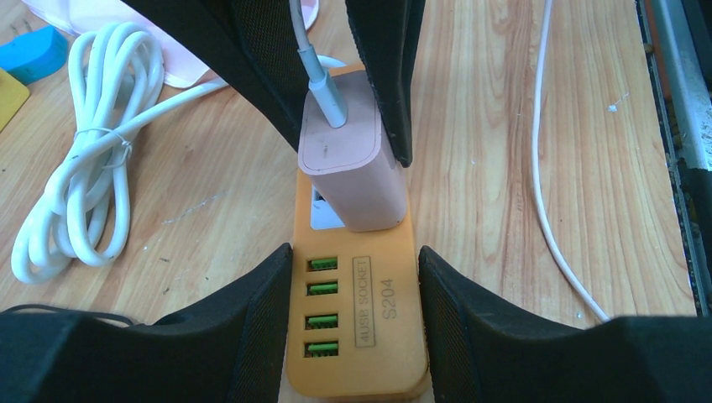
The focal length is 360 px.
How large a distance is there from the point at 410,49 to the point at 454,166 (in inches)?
3.80

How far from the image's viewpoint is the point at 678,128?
17.3 cm

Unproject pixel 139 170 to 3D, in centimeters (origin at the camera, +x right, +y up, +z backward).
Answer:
(-14.5, 2.3, -23.5)

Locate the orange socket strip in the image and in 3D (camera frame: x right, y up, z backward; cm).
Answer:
[395,335], at (1.1, -4.3, -12.0)

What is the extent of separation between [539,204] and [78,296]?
0.243 metres

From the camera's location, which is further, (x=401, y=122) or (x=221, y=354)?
(x=401, y=122)

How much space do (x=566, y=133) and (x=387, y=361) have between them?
14.4 cm

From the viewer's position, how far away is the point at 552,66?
0.672ft

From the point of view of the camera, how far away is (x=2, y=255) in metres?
0.222

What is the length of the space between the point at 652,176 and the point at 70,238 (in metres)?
0.278

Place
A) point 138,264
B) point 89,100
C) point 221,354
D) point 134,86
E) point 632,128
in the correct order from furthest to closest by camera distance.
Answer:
point 134,86 → point 89,100 → point 138,264 → point 632,128 → point 221,354

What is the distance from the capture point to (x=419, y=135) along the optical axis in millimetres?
201

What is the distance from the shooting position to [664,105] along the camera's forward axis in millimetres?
180

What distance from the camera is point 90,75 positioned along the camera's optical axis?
0.224 meters

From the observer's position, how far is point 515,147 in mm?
184

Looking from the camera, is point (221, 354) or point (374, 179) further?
point (374, 179)

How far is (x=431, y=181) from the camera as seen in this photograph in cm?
18.4

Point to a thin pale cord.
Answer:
(538,193)

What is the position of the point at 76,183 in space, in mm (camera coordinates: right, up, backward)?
(-149, 11, -187)
